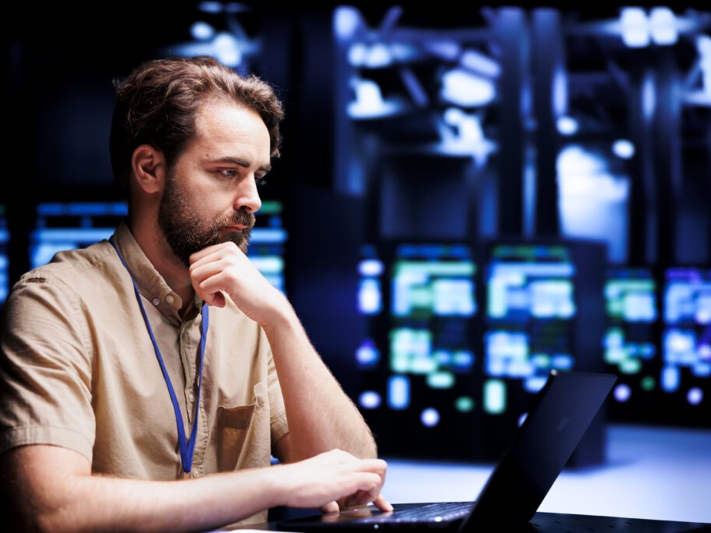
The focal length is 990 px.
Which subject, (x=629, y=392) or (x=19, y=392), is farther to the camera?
(x=629, y=392)

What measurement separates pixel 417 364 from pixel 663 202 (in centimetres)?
615

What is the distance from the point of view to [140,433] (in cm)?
185

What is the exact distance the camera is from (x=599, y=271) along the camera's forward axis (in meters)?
7.85

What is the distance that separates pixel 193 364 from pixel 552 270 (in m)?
5.81

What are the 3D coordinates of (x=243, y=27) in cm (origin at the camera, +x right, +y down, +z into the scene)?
(-127, -271, 1120)

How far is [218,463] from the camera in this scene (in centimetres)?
200

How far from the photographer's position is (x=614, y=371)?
10.2 m

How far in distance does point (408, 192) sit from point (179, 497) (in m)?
21.2

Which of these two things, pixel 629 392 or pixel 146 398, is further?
pixel 629 392

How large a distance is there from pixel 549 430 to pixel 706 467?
6.89 meters

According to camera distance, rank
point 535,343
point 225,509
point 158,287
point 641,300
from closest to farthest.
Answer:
point 225,509, point 158,287, point 535,343, point 641,300

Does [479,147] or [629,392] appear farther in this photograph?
[479,147]

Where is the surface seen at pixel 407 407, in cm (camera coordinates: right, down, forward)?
(42, 113, 788)

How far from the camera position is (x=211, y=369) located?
2017mm

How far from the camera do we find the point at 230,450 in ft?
6.61

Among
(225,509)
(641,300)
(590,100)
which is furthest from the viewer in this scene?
(590,100)

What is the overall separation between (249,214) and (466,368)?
5.90 meters

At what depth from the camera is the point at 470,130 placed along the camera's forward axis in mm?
20704

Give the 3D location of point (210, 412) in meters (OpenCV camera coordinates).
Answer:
(-0.29, 0.29, 1.98)

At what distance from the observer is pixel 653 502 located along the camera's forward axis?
6.16 m

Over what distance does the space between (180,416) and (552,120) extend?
7.85m

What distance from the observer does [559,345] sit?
7497 millimetres
